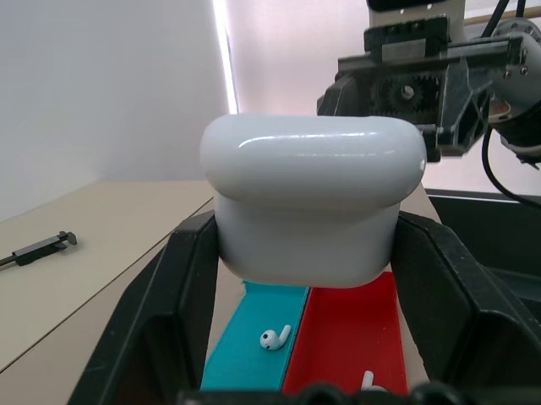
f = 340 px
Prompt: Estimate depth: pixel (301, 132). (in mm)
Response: 73

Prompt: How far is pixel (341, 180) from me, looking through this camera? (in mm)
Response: 71

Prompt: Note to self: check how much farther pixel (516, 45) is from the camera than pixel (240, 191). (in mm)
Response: 64

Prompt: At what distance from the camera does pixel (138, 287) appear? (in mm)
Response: 66

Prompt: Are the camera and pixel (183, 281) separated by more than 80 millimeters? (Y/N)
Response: N.

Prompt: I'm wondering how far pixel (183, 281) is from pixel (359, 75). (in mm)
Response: 147

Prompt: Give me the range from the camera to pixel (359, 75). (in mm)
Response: 170

